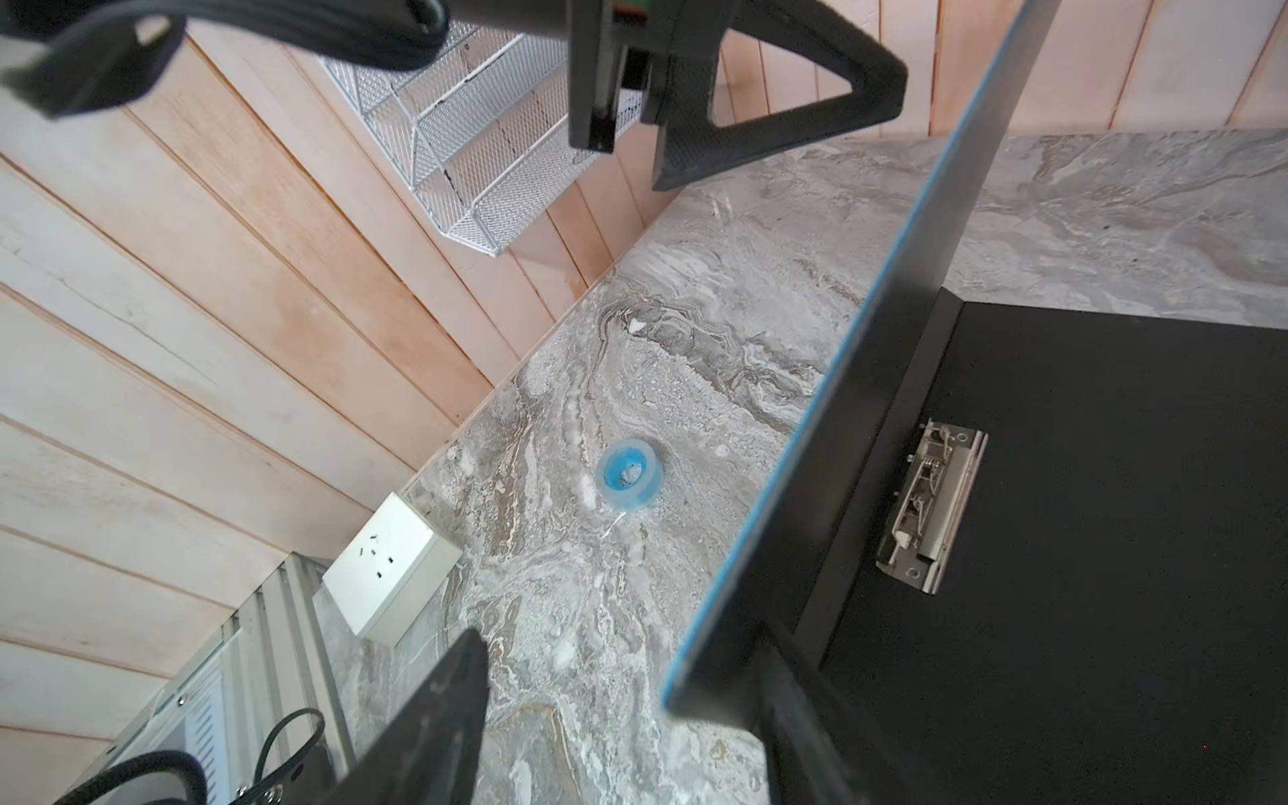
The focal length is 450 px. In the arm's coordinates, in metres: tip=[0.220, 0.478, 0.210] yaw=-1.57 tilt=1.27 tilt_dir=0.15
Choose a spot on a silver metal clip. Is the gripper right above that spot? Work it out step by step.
Silver metal clip: at (919, 532)
Where the gripper would land: (780, 768)
Offset right in the image ≈ 0.101 m
Offset up in the image ≈ 0.093 m
Image right, in the arm's axes = (cos(yaw), sin(yaw)) = (cos(-1.57), sin(-1.57)) = (0.001, -1.000)
Image up, in the arm's axes = (-sin(yaw), cos(yaw)) = (1.000, 0.001)
Move = offset right · image right + offset up · image up = 0.101 · (0.001, -1.000) + 0.093 · (1.000, 0.001) = (0.093, -0.101) m
Target = tip + move = (0.220, 0.478) + (0.093, -0.101) = (0.313, 0.377) m
Length of the move = √(0.093² + (-0.101)²) = 0.137 m
Lined up (within 0.02 m)? 0.137 ≥ 0.02, so no
